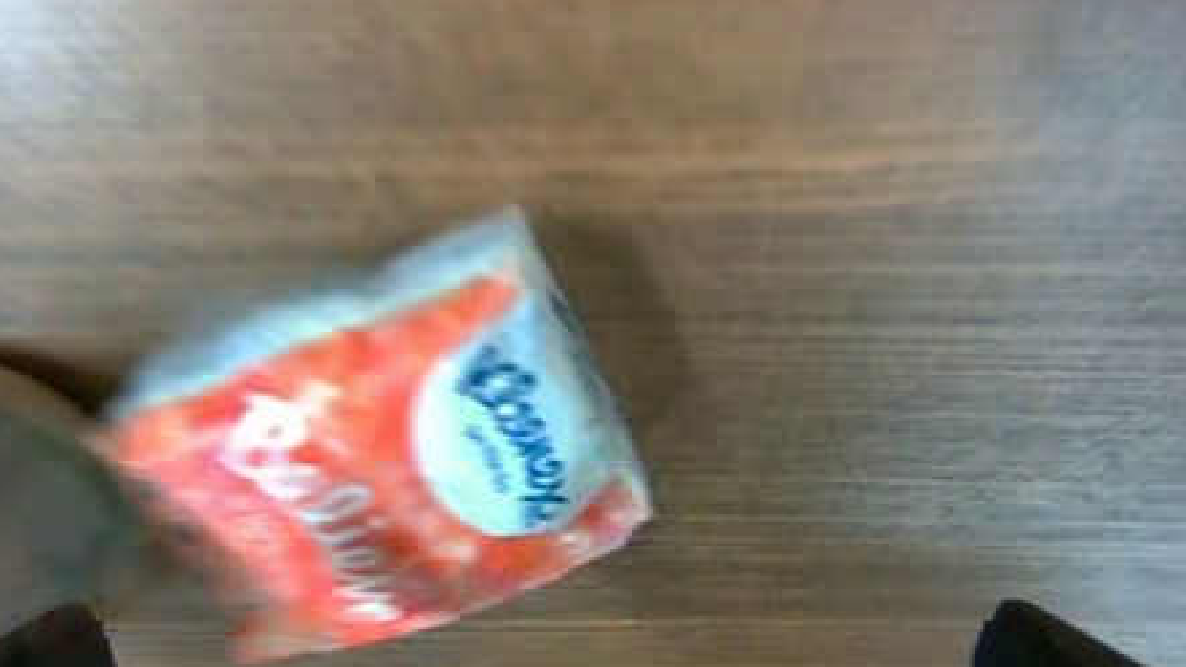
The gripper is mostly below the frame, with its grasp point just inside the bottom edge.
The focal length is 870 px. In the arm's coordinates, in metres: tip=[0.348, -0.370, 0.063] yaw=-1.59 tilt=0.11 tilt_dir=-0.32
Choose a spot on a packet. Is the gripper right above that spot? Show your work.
Packet: pixel (370, 435)
Where the gripper would land: (534, 488)
Error right in the picture ~ -0.023 m
Error up in the picture ~ 0.010 m
Picture right, in the arm's axes = (cos(yaw), sin(yaw)) = (cos(-1.59), sin(-1.59)) = (-0.019, -1.000)
Picture up, in the arm's axes = (-sin(yaw), cos(yaw)) = (1.000, -0.019)
Move = error right * picture right + error up * picture up = -0.023 * (-0.019, -1.000) + 0.010 * (1.000, -0.019) = (0.010, 0.023) m
Goal = tip + move = (0.348, -0.370) + (0.010, 0.023) = (0.358, -0.347) m
Distance to move = sqrt(0.010**2 + 0.023**2) = 0.025 m
Lined up (within 0.02 m)? 0.025 >= 0.02, so no
